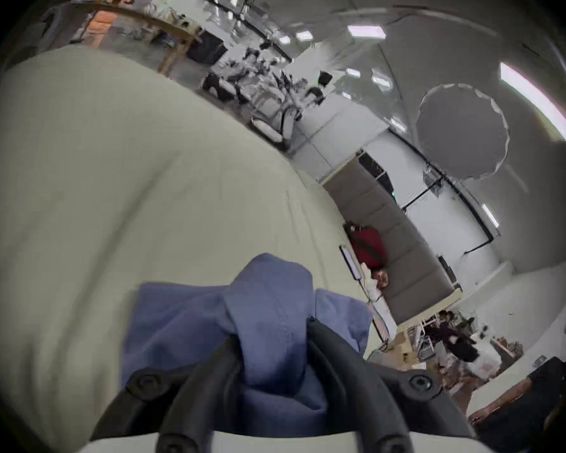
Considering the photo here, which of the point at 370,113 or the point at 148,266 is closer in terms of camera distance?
the point at 148,266

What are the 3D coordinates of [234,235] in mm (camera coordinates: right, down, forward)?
(-85, 16, 310)

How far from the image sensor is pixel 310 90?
193.1cm

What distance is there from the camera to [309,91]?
1.95m

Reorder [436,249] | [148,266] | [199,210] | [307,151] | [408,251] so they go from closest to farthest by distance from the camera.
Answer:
[148,266]
[199,210]
[408,251]
[307,151]
[436,249]

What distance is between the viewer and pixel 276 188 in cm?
61.9

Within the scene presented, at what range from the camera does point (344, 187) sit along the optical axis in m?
1.22

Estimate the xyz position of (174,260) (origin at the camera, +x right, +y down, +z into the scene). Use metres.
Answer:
(-0.133, 0.041, 0.194)

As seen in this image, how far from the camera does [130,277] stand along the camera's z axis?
139 mm

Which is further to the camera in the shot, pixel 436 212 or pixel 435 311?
pixel 436 212

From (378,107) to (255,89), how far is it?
6.88 meters

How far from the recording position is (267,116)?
4.77 metres

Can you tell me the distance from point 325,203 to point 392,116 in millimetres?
9411

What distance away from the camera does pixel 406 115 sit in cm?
607.8

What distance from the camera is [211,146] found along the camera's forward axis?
0.46m

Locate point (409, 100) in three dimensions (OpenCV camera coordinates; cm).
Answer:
(518.5, -529.5, 506.3)

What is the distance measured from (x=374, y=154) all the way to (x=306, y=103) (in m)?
6.25

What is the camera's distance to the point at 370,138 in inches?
95.58

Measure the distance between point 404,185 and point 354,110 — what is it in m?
4.64

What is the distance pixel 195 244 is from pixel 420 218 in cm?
742.6

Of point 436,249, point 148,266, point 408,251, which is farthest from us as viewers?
point 436,249

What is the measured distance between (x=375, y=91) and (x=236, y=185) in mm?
9608

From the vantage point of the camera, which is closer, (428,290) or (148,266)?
(148,266)
